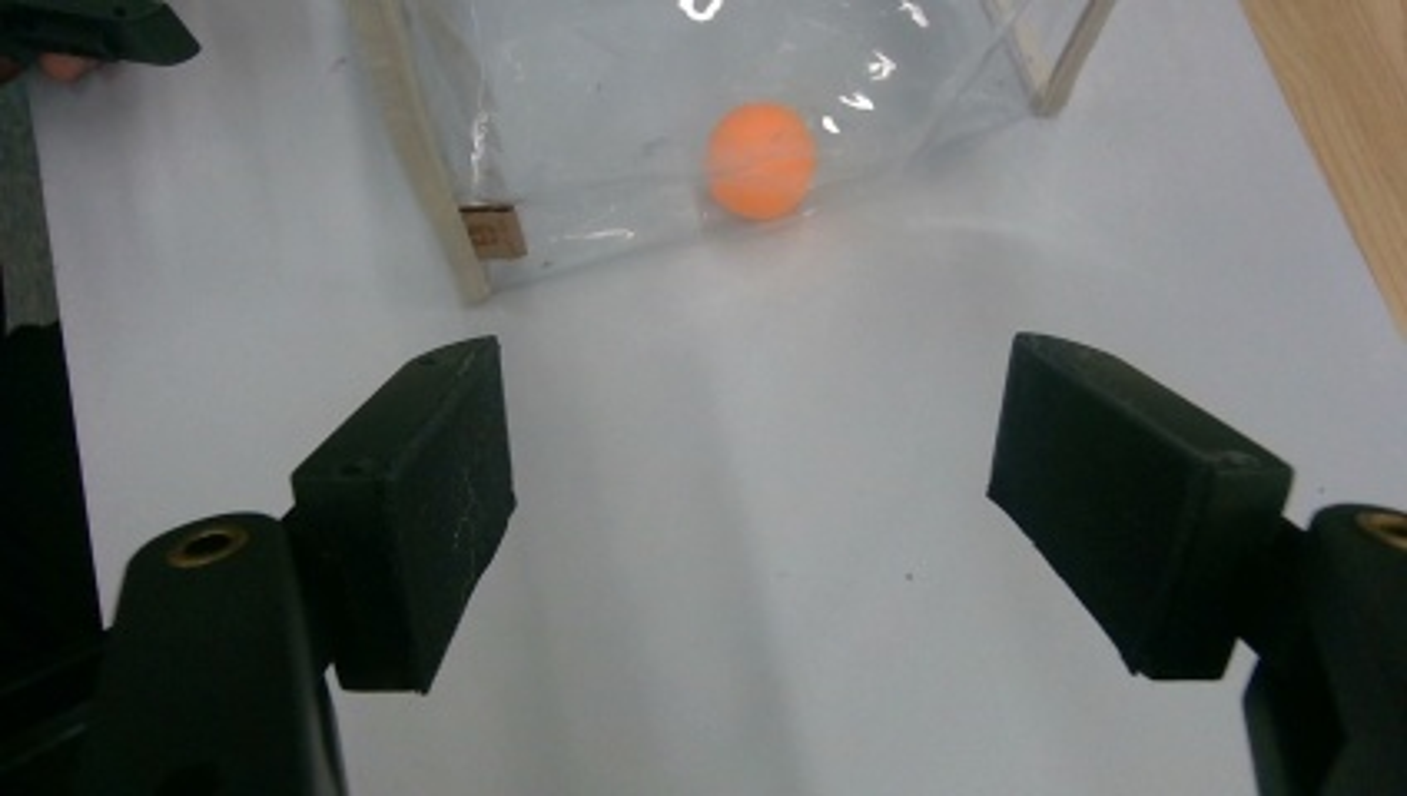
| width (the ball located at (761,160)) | 4.2 cm |
